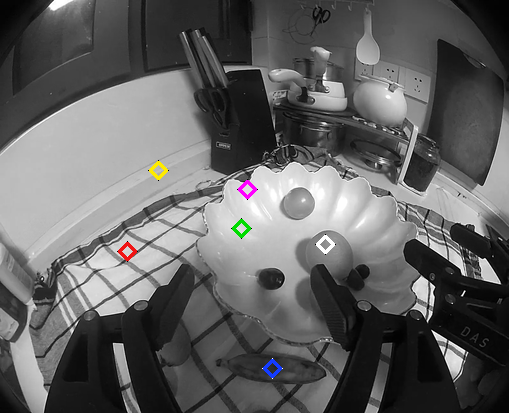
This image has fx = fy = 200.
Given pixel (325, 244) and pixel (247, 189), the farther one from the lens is pixel (247, 189).
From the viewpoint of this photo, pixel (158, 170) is 380 mm away.
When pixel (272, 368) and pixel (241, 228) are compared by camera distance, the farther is pixel (241, 228).
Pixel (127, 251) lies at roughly 270 mm from the camera.
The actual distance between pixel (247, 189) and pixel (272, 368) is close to 243 mm.
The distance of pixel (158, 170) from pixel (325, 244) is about 357 mm.
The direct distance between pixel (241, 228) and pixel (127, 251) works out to 194 mm.
